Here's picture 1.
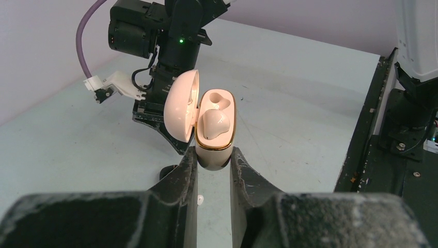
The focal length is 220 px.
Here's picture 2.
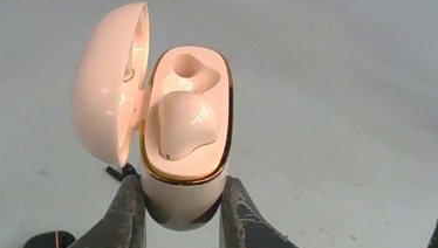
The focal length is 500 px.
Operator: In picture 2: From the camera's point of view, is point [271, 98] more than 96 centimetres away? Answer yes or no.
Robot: No
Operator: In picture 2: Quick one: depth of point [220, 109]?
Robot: Around 12.7 centimetres
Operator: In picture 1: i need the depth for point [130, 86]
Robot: Around 32.9 centimetres
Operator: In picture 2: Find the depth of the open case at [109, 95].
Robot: Around 11.0 centimetres
